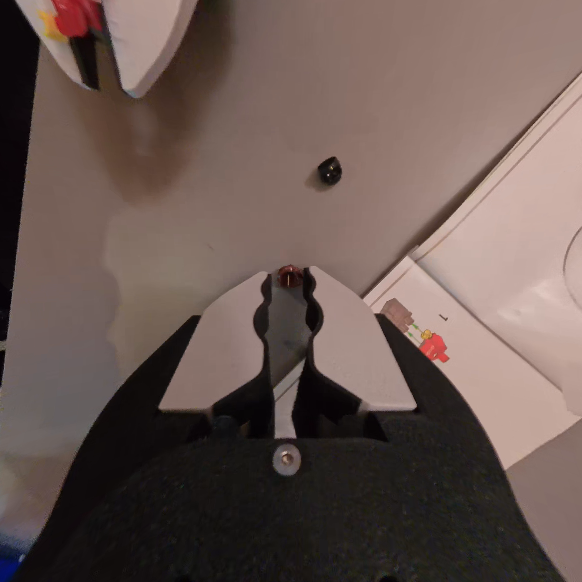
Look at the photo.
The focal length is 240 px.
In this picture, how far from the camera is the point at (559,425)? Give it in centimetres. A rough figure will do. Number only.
13
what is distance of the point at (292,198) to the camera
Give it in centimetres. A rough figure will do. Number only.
15
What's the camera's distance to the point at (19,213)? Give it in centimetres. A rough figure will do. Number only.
19
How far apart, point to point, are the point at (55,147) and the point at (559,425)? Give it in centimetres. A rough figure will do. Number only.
36
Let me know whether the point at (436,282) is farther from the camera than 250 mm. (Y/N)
N
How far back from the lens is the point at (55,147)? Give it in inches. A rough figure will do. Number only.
7
